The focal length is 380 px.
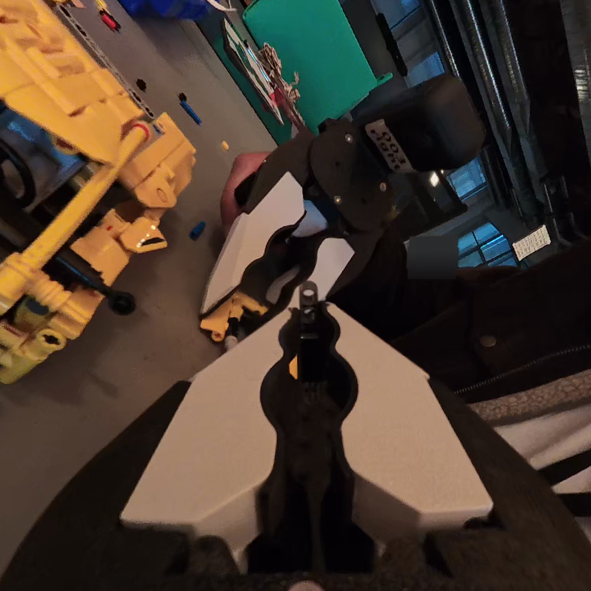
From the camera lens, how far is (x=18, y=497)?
0.107 meters

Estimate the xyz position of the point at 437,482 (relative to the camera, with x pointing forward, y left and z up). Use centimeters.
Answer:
(6.4, -2.7, -3.5)

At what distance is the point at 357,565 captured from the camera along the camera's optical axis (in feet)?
0.579

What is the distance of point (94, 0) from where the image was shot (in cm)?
35.8

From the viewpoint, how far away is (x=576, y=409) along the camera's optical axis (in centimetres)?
29.5

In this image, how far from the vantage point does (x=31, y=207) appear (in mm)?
141

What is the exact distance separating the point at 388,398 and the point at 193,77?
20.00 inches

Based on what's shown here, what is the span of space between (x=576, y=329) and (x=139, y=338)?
366 mm

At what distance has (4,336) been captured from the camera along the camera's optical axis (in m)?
0.114

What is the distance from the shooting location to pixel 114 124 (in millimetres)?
130

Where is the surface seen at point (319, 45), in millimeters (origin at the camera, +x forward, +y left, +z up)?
(1249, -85, 727)

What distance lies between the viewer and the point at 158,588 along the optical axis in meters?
0.047

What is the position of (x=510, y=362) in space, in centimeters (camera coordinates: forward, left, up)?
(33.4, -20.2, -6.6)

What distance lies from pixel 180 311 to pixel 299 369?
104 millimetres

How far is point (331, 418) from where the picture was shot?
0.830 feet
